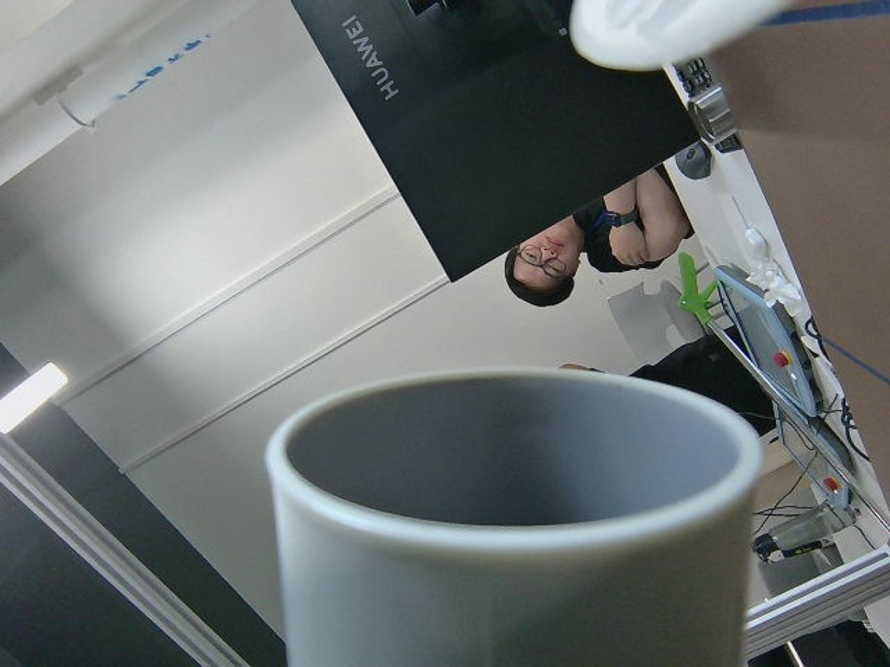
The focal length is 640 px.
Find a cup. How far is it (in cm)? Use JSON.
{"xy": [495, 517], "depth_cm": 15.8}
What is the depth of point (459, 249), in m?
0.729
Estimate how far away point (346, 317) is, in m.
2.794
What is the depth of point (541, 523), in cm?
15.7
